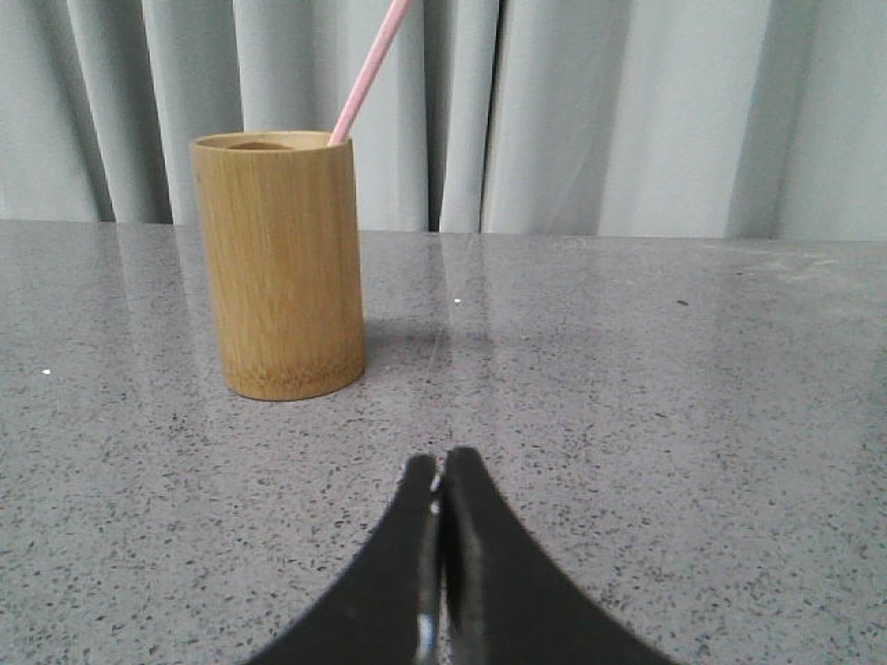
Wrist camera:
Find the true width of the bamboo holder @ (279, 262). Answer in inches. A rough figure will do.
Looks like 3 inches.
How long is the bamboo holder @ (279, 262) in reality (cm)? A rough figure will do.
close to 15 centimeters
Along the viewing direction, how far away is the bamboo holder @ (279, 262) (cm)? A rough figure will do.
The depth is 32 centimeters.
